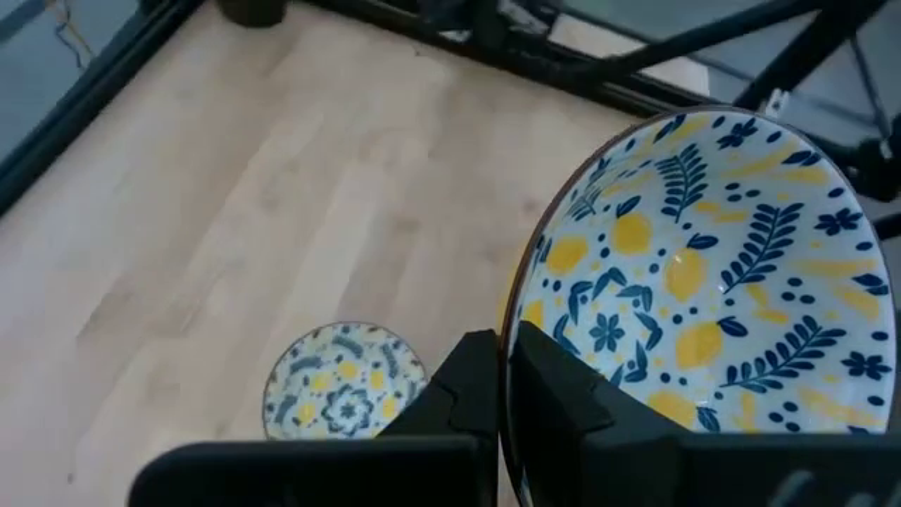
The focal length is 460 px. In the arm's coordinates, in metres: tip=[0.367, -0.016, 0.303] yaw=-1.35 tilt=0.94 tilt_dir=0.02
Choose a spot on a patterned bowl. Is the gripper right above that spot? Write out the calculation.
Patterned bowl: pixel (701, 279)
Going straight down, the gripper lands at: (370, 482)
Gap right in the image ~ 0.079 m
Gap up in the image ~ 0.032 m
Image right, in the arm's axes = (cos(yaw), sin(yaw)) = (cos(-1.35), sin(-1.35)) = (0.219, -0.976)
Image up, in the arm's axes = (-sin(yaw), cos(yaw)) = (0.976, 0.219)
Move = gap right * image right + gap up * image up = 0.079 * (0.219, -0.976) + 0.032 * (0.976, 0.219) = (0.049, -0.070) m
New position = tip + move = (0.367, -0.016) + (0.049, -0.070) = (0.416, -0.086) m
Distance to move = sqrt(0.049**2 + (-0.070)**2) = 0.085 m
Lined up (within 0.02 m)? 0.085 >= 0.02, so no
